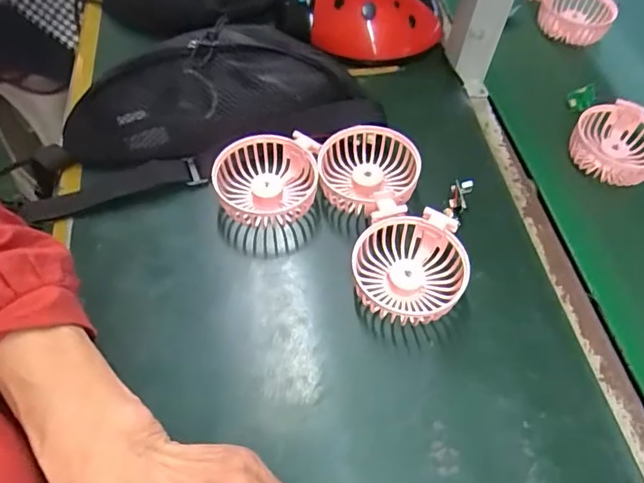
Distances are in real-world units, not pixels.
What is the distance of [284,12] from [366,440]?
48.1 centimetres

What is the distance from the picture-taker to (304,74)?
18.33 inches

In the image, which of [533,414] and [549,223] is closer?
[533,414]

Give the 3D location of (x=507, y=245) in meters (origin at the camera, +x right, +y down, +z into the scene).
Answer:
(0.161, 0.005, 0.422)

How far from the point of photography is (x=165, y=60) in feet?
1.495

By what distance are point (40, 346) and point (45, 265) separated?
0.062 m

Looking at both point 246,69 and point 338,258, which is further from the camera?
point 246,69

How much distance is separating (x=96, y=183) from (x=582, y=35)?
57.0 cm

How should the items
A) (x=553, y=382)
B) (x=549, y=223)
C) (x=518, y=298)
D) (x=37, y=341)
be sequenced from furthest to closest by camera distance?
(x=549, y=223), (x=518, y=298), (x=553, y=382), (x=37, y=341)

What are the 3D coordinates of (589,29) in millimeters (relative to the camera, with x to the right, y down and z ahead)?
(315, -246, 598)

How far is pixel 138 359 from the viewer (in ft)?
1.205

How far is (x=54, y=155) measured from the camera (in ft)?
1.539

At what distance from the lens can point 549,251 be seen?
0.431 m

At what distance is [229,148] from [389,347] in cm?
21.7

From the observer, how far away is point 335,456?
32.0 centimetres

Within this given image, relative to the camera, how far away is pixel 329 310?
391 millimetres

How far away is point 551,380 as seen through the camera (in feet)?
1.166

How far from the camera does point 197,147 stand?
47.8 cm

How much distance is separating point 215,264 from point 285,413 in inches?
5.58

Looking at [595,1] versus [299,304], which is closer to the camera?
[299,304]

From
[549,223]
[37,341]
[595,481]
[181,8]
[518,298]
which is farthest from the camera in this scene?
[181,8]

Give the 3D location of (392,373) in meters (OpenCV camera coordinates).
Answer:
(0.053, 0.100, 0.358)

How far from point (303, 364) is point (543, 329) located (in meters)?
0.192
